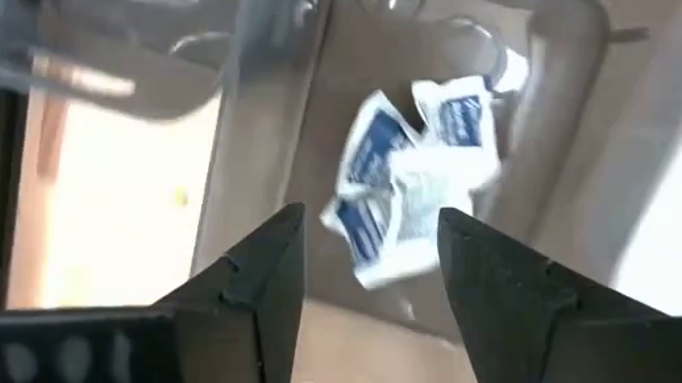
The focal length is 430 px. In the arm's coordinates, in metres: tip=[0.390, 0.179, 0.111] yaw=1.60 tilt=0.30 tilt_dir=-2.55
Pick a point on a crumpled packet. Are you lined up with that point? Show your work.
Crumpled packet: pixel (406, 178)
Spot straight below the gripper: (391, 175)
Error right in the picture ≈ 0.006 m
Error up in the picture ≈ -0.001 m
Picture right, in the arm's axes = (cos(yaw), sin(yaw)) = (cos(1.60), sin(1.60)) = (-0.029, 1.000)
Picture up, in the arm's axes = (-sin(yaw), cos(yaw)) = (-1.000, -0.029)
Move = error right × picture right + error up × picture up = 0.006 × (-0.029, 1.000) + (-0.001) × (-1.000, -0.029) = (0.001, 0.006) m
Goal = tip + move = (0.390, 0.179) + (0.001, 0.006) = (0.391, 0.185) m
Length of the move = √(0.001² + 0.006²) = 0.006 m
Lined up (within 0.02 m)? 0.006 < 0.02, so yes
